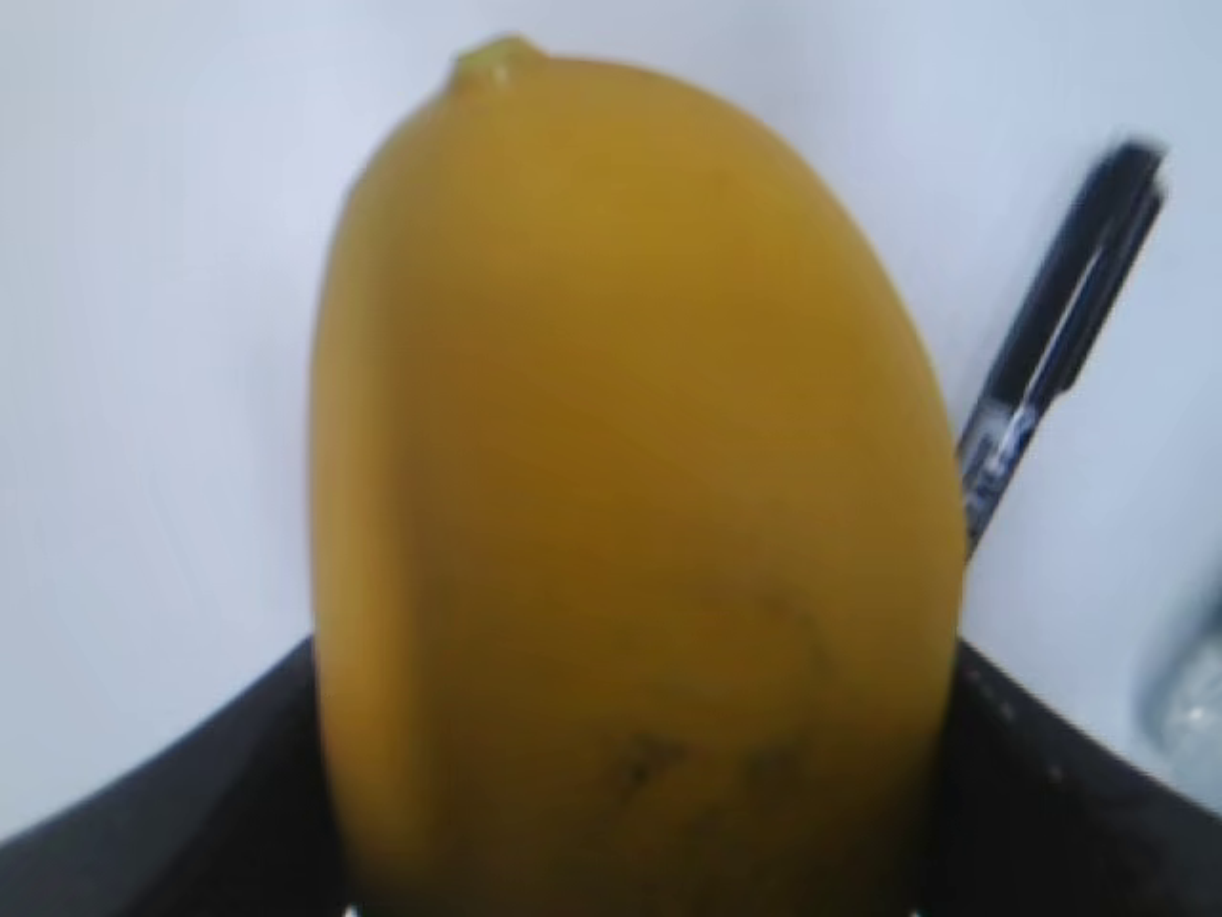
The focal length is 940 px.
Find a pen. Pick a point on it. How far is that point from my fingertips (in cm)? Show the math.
Where the fingertips would meet: at (629, 672), depth ~ 12.0 cm
Pen: at (1117, 205), depth ~ 16.8 cm
Ahead = object depth - fingertip depth = 16.8 - 12.0 = 4.8 cm
Right of the fingertips ~ 8.7 cm
Down from the fingertips ~ -7.1 cm
Straight-line distance = sqrt(ahead**2 + right**2 + down**2) = sqrt(4.8**2 + 8.7**2 + (-7.1)**2) = 12.2 cm
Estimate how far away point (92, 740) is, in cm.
19.5
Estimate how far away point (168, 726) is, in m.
0.194
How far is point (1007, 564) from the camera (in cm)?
19.2
